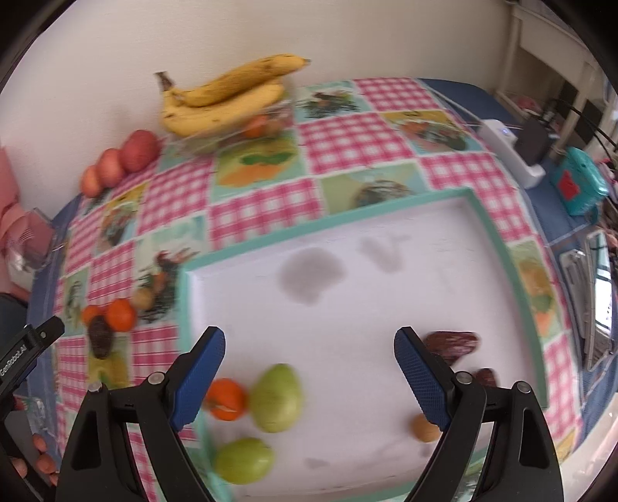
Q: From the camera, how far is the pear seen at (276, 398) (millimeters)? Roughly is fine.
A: about 139 millimeters
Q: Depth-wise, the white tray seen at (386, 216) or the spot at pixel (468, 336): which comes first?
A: the spot at pixel (468, 336)
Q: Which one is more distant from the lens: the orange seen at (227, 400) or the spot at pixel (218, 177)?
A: the spot at pixel (218, 177)
